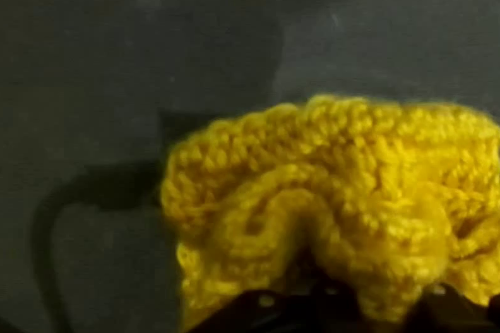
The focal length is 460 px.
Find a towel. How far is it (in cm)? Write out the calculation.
Pixel: (351, 154)
Endpoints: (350, 98), (358, 302)
Apparent span = √((358 − 350)² + (302 − 98)²) = 204 px
Real span ≈ 5.8 cm
Distance from the camera = focal length × real span / apparent span = 460 × 5.8 / 204 = 13.1 cm
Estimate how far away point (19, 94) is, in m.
0.131
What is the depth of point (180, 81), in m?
0.138
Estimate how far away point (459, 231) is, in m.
0.144
